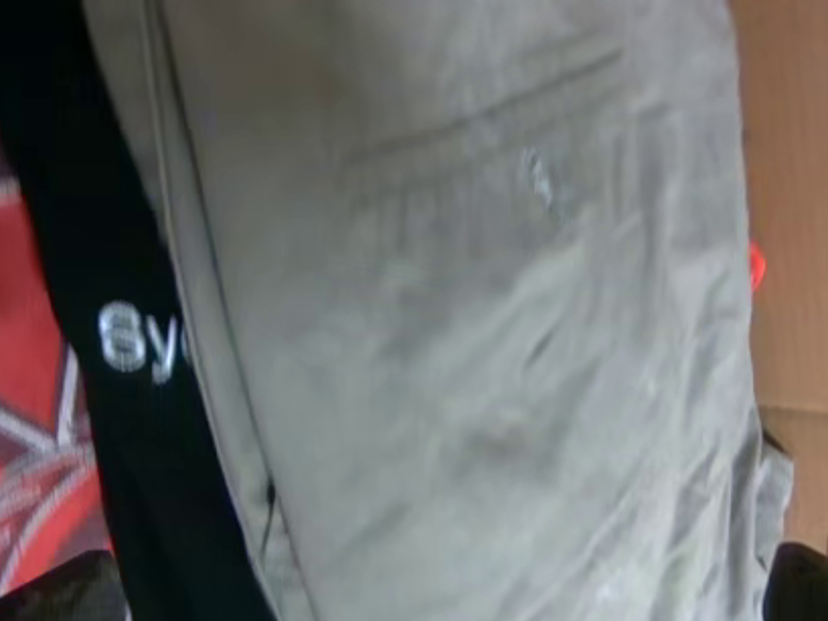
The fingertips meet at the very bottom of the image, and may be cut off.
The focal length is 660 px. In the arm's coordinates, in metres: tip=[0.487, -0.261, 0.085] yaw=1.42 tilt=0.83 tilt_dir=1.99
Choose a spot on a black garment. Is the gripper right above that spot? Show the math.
Black garment: at (13, 47)
Spot straight below the gripper: (236, 515)
Gap right in the picture ≈ -0.041 m
Gap up in the picture ≈ 0.091 m
Picture right, in the arm's axes = (cos(yaw), sin(yaw)) = (cos(1.42), sin(1.42)) = (0.150, 0.989)
Picture up, in the arm's axes = (-sin(yaw), cos(yaw)) = (-0.989, 0.150)
Move = gap right * picture right + gap up * picture up = -0.041 * (0.150, 0.989) + 0.091 * (-0.989, 0.150) = (-0.096, -0.027) m
New position = tip + move = (0.487, -0.261) + (-0.096, -0.027) = (0.391, -0.288) m
Distance to move = sqrt((-0.096)^2 + (-0.027)^2) = 0.100 m
Lined up (within 0.02 m)? 0.100 >= 0.02, so no
